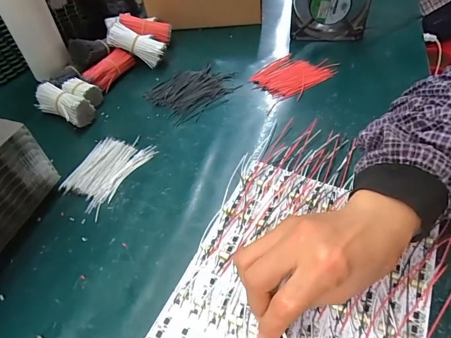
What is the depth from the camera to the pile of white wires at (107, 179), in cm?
39.6
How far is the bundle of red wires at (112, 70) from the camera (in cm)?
52.0
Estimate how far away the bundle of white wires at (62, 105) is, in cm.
46.7
